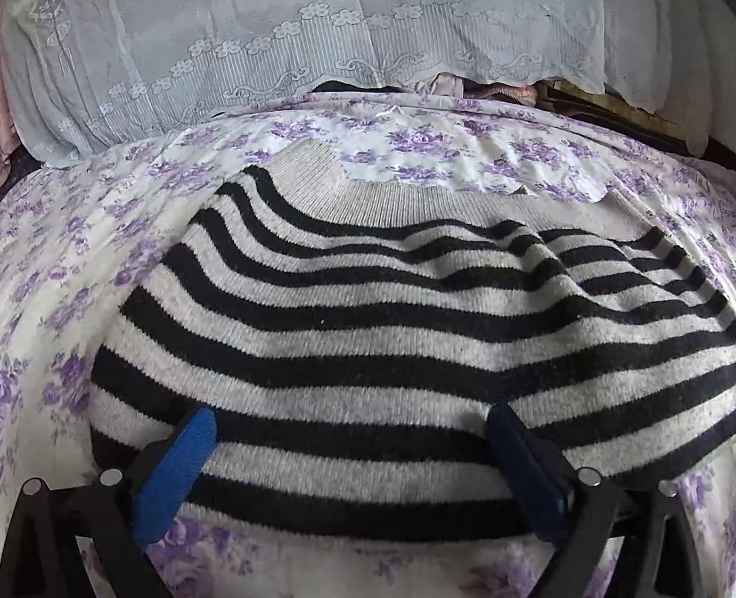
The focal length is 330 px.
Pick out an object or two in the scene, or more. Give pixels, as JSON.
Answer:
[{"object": "pale blue lace cover", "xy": [274, 48]}, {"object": "floral bedsheet", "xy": [35, 341]}]

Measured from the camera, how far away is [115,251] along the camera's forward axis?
20.6 centimetres

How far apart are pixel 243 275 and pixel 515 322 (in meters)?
0.140

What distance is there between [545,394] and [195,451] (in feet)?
0.427

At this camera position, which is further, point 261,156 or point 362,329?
point 261,156

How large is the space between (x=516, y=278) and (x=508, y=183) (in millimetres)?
193

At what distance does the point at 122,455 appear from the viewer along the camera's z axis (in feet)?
0.294

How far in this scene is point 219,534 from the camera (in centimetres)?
8.2

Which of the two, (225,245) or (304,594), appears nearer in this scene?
(304,594)

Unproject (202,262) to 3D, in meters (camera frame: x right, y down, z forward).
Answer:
(-0.083, -0.019, 0.149)

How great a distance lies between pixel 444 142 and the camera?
37.6 cm

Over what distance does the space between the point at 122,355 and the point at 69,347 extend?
70 mm

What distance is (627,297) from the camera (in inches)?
5.93

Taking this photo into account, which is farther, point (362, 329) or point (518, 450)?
point (362, 329)

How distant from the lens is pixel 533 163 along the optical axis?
333 millimetres

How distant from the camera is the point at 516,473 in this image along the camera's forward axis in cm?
7.9

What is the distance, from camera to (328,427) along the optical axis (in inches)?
4.29

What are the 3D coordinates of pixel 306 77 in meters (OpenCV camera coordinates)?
(-0.109, -0.423, 0.511)
